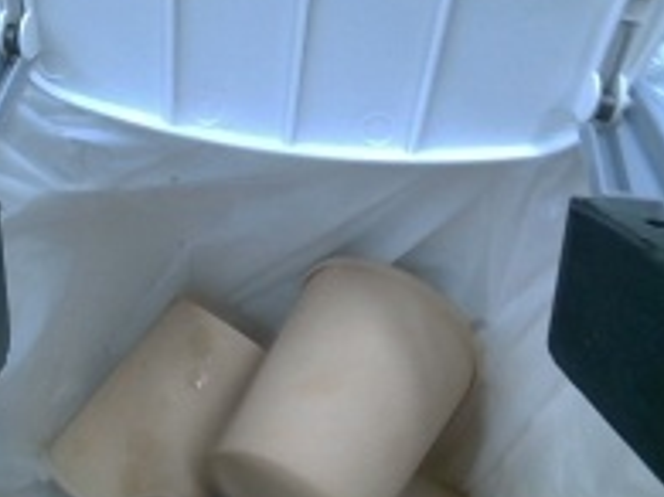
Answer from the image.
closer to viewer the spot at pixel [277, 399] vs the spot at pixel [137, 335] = The spot at pixel [277, 399].
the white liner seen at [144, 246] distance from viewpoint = 10.2in.
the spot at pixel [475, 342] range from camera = 10.6in.
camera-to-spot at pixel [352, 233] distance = 10.4in.
